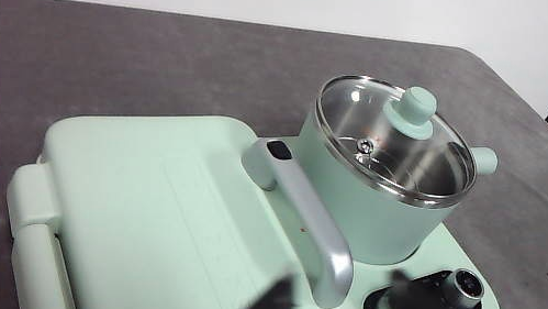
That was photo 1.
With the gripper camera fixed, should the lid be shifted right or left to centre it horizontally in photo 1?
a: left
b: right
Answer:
a
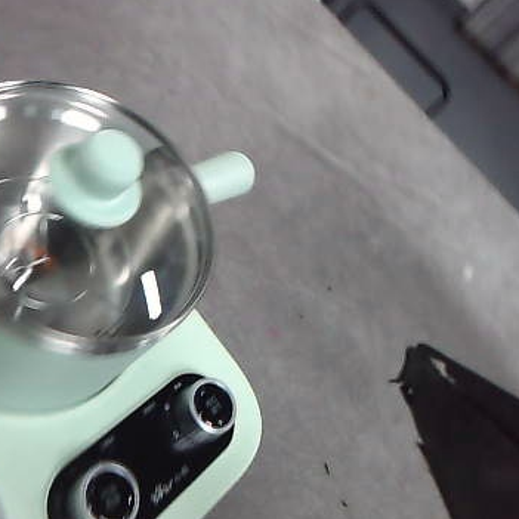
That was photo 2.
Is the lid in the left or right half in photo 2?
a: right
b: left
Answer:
b
